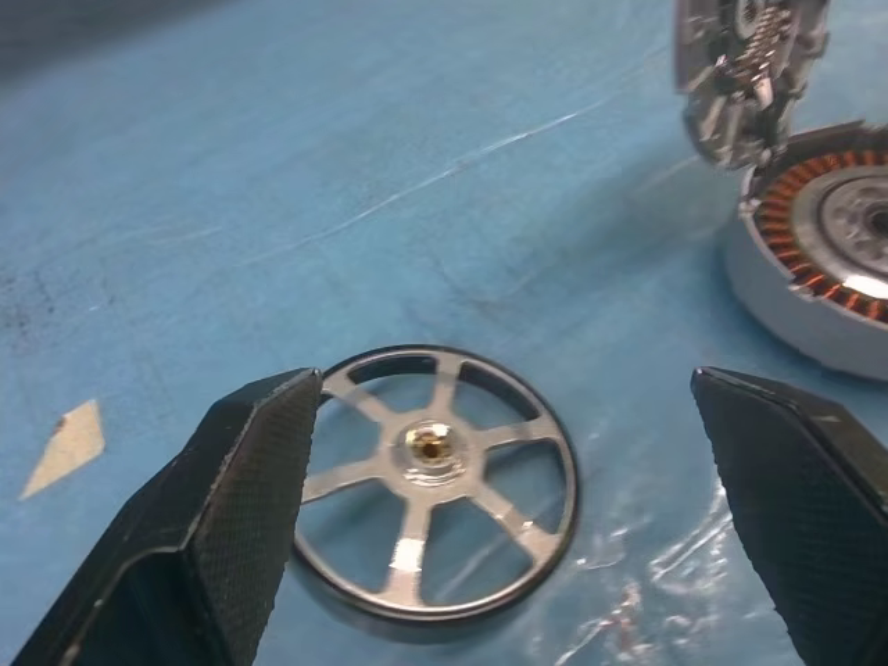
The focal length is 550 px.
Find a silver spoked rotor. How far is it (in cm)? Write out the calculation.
Position in the image: (430, 457)
Endpoints: (417, 622), (468, 353)
Size in the image = sqrt((468 - 417)^2 + (622 - 353)^2) = 274 px
Actual size ≈ 7.8 cm
Depth = focal length * actual size / size in the image = 550 * 7.8 / 274 = 15.7 cm
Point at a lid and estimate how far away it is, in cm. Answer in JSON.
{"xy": [744, 52], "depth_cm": 16.0}
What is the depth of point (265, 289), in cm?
22.3
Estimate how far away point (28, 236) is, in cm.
26.1
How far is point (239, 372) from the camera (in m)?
0.203
